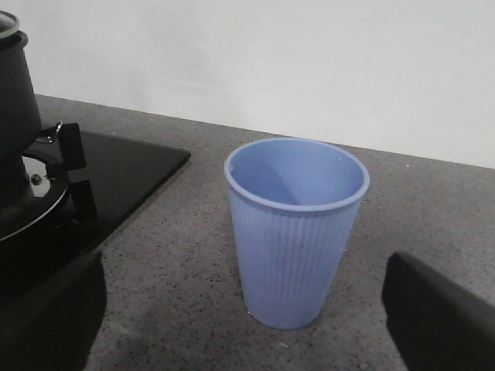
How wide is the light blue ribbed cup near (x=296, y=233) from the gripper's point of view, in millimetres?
69 mm.
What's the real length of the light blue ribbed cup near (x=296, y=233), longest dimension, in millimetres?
117 mm.
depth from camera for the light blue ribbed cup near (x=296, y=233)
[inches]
7.6 in.
